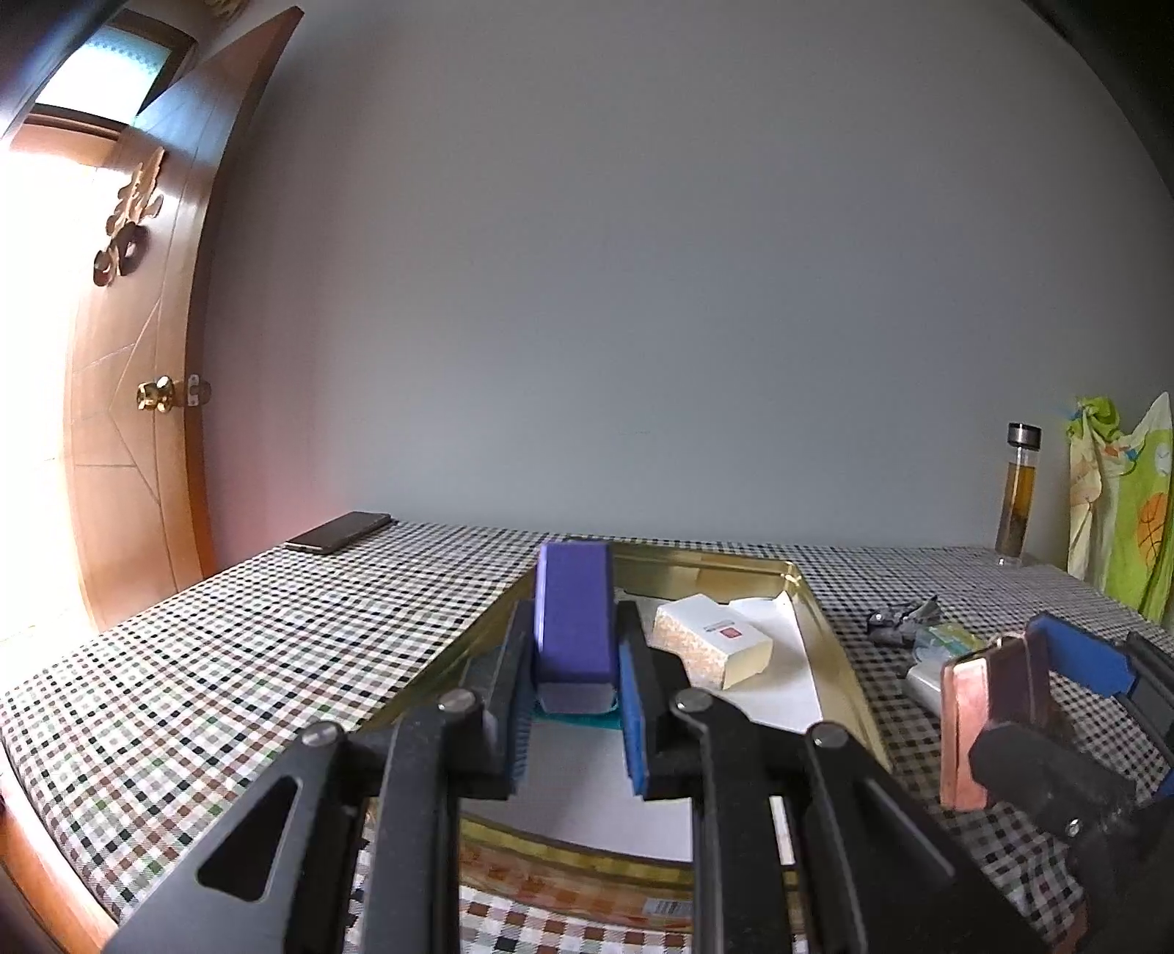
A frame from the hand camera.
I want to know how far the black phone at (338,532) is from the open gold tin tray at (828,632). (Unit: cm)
About 52.3cm.
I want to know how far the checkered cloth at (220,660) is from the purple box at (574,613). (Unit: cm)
About 28.3cm.
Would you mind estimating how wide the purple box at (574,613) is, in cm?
About 1.9cm.
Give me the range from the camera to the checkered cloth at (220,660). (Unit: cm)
About 22.3cm.
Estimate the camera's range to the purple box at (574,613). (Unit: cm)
About 10.4cm.
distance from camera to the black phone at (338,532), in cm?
About 50.2cm.
